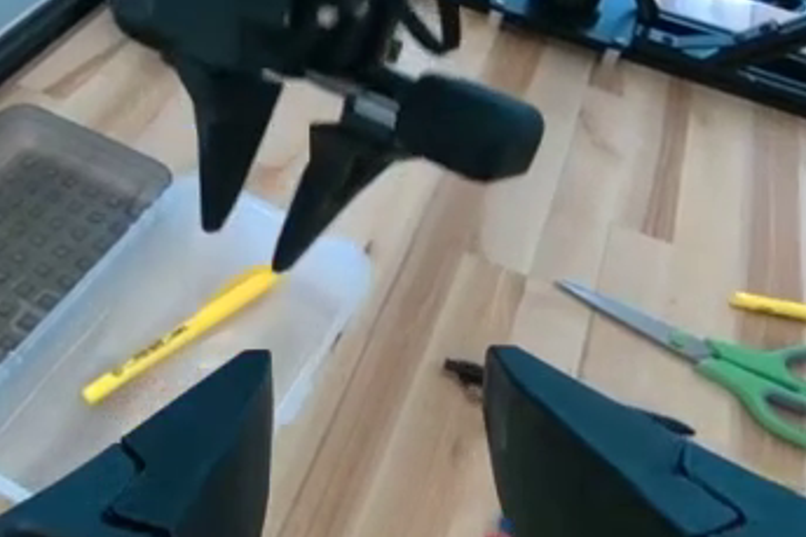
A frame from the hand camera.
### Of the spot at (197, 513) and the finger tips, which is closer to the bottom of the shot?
the spot at (197, 513)

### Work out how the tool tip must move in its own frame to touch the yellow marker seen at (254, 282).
left 47 mm / down 115 mm / forward 321 mm

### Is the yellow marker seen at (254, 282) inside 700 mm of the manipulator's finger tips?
yes

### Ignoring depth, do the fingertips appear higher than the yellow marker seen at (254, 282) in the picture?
no

